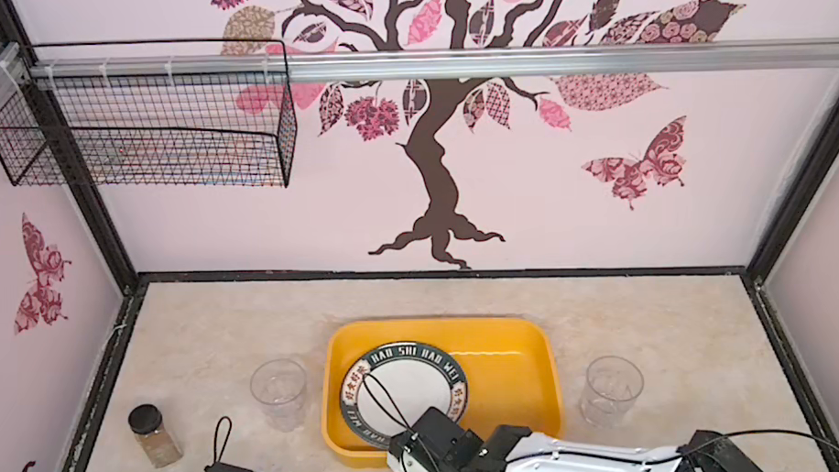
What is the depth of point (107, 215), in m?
1.16
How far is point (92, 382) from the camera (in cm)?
115.4
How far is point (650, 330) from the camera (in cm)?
115.6
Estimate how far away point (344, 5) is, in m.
0.90
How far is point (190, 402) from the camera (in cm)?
107.3
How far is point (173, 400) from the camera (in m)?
1.08
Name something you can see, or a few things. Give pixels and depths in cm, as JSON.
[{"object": "black wire basket", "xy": [203, 130], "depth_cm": 80.9}, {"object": "black-capped bottle", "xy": [158, 446], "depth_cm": 94.5}]
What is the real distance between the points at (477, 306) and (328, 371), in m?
0.32
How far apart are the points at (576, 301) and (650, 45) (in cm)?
43.3
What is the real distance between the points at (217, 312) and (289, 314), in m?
0.13
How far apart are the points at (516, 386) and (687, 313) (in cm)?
36.6
